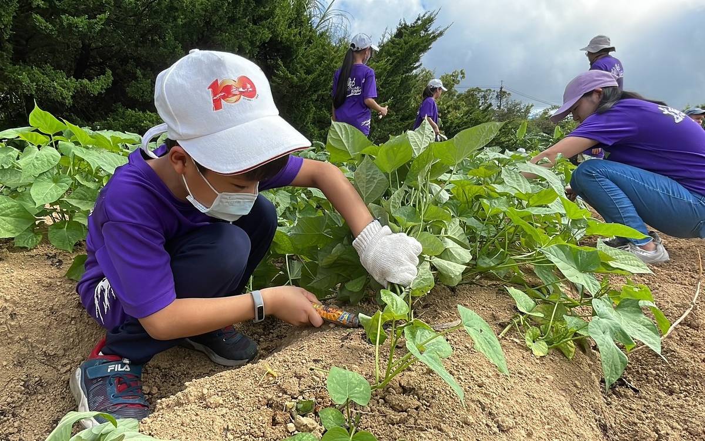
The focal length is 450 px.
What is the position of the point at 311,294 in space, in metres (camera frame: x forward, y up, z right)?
(1.05, -0.17, -0.10)

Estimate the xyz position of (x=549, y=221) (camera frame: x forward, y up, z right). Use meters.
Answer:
(1.37, 0.00, 0.60)

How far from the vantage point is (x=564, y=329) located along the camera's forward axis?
985mm

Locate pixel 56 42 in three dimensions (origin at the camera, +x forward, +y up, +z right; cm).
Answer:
(395, 158, -262)

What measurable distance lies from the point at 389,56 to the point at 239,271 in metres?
7.78

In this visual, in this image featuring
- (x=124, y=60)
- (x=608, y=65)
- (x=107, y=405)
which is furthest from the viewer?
(x=124, y=60)

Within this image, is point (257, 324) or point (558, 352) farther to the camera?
point (257, 324)

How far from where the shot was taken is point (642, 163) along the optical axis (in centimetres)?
181

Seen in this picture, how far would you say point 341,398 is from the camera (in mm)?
628

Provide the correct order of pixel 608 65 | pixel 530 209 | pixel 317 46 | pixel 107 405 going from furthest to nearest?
pixel 317 46
pixel 608 65
pixel 530 209
pixel 107 405

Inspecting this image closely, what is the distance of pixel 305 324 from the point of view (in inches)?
41.2

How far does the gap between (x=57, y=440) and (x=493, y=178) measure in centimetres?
127

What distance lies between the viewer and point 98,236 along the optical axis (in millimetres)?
1007

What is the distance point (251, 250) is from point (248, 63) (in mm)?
527

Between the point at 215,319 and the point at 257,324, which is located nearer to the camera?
the point at 215,319

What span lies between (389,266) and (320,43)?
6058mm

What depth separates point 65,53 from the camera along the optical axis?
4.13 meters

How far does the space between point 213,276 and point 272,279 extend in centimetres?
35

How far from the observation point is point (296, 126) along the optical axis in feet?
19.1

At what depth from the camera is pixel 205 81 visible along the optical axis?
0.83 metres

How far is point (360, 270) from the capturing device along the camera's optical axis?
46.1 inches

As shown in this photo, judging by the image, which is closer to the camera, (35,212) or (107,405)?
(107,405)

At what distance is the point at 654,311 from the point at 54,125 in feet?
6.05
